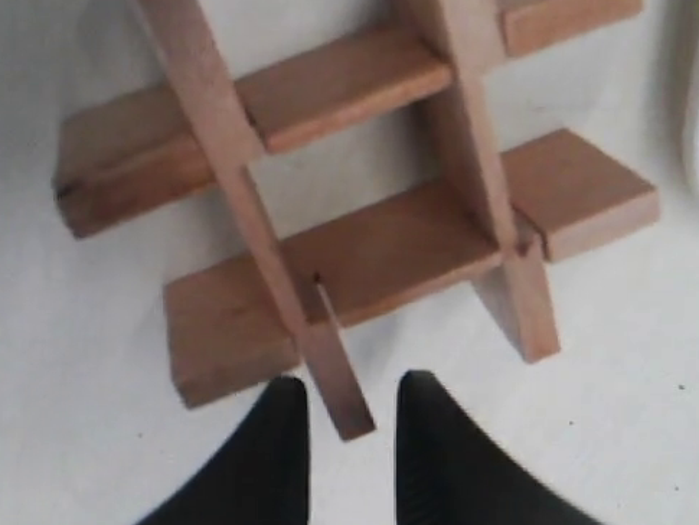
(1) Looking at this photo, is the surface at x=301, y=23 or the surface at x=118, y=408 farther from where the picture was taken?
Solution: the surface at x=118, y=408
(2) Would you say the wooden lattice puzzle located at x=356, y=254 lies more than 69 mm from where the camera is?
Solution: yes
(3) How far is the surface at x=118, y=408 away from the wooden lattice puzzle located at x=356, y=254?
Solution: roughly 53 mm
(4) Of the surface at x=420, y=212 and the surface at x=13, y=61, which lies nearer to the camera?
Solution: the surface at x=13, y=61
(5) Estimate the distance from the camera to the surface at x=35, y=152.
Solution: roughly 102 mm
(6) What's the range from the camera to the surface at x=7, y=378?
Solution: roughly 120 mm
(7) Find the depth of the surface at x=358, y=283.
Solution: roughly 112 mm
